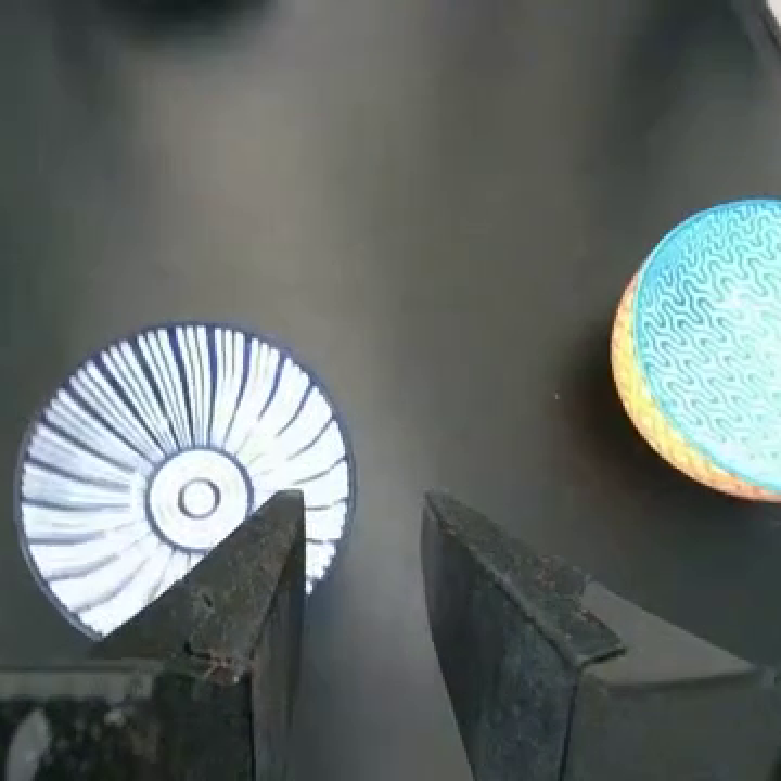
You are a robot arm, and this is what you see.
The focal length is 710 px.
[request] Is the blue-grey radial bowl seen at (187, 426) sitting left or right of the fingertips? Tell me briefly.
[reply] Looks like left.
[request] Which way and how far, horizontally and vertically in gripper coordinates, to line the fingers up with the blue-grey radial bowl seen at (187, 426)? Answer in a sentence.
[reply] Move the gripper 59mm left and 58mm down.
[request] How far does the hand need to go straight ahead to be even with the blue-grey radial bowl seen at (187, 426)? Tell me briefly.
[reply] 180mm ahead.
